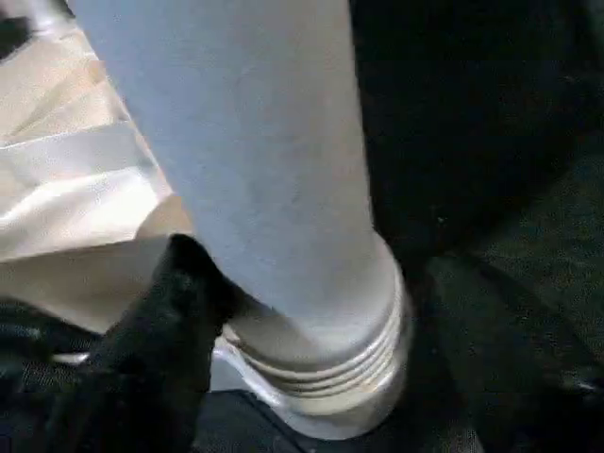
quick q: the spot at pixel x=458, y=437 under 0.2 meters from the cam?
yes

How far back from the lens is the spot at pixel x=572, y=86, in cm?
The depth is 26.3 centimeters.

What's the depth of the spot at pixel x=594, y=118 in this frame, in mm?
It's roughly 232 millimeters from the lens.

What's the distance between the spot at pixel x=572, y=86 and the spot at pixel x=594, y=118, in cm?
roughly 4.6 centimeters

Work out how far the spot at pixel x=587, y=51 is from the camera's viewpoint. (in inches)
11.3 inches.

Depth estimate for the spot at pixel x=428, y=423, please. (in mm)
I'd estimate 135 millimeters.

